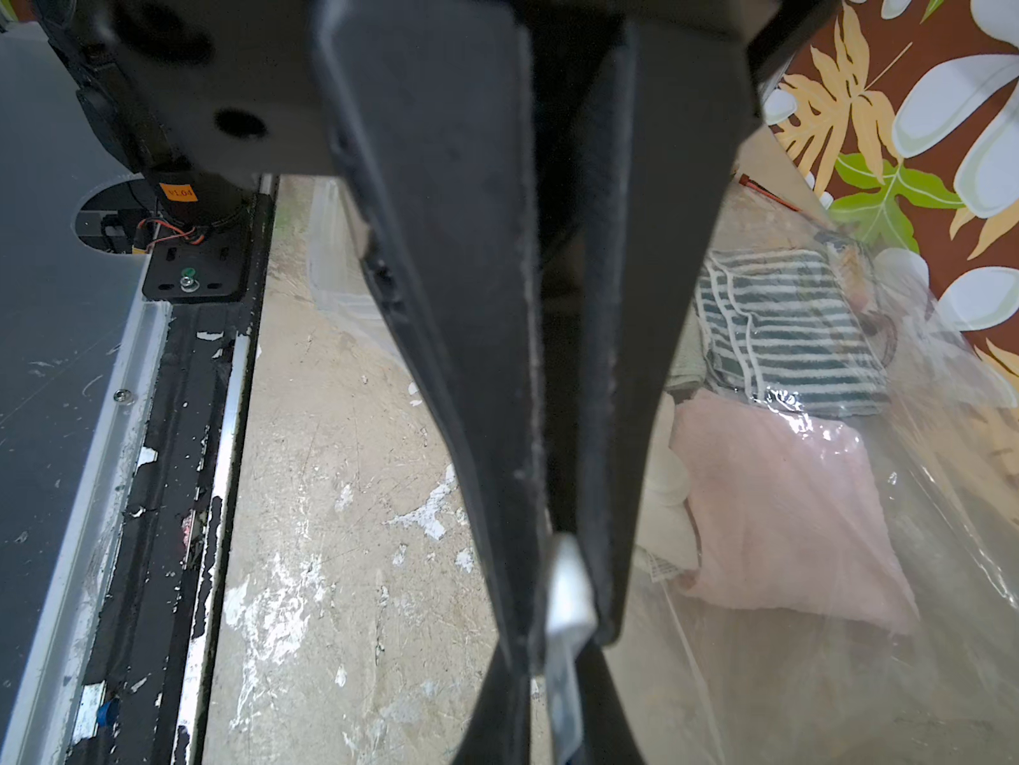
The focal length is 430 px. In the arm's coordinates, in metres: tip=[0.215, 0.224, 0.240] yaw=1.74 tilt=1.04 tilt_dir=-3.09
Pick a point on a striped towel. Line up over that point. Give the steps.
Striped towel: at (786, 330)
Going straight down, the gripper lands at: (545, 626)
Gap right in the image ≈ 0.283 m
Gap up in the image ≈ 0.266 m
Image right, in the arm's axes = (cos(yaw), sin(yaw)) = (cos(1.74), sin(1.74)) = (-0.168, 0.986)
Image up, in the arm's axes = (-sin(yaw), cos(yaw)) = (-0.986, -0.168)
Move = gap right * image right + gap up * image up = 0.283 * (-0.168, 0.986) + 0.266 * (-0.986, -0.168) = (-0.310, 0.234) m
New position = tip + move = (0.215, 0.224) + (-0.310, 0.234) = (-0.095, 0.458) m
Distance to move = sqrt((-0.310)^2 + 0.234^2) = 0.388 m
Lined up before moving (within 0.02 m)? 0.388 >= 0.02, so no
